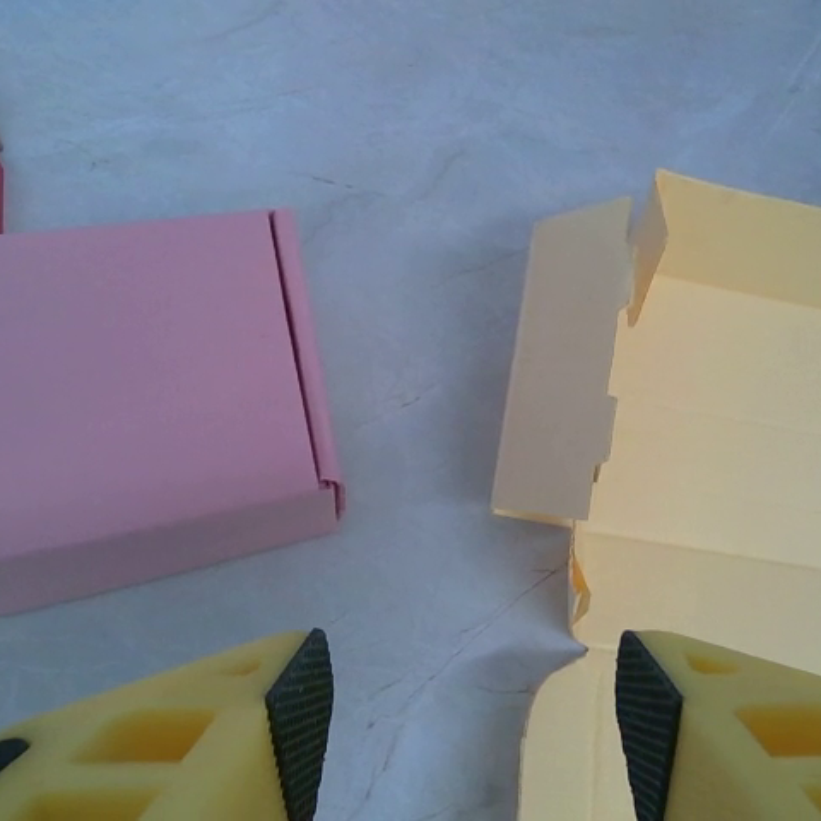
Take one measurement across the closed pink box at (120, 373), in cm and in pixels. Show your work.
Real size ≈ 11.1 cm
Endpoints: (107, 227), (139, 583)
Size in the image = sqrt((139 - 107)^2 + (583 - 227)^2) = 357 px
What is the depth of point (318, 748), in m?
0.088
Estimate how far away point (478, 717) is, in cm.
20.6
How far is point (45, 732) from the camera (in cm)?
6.3
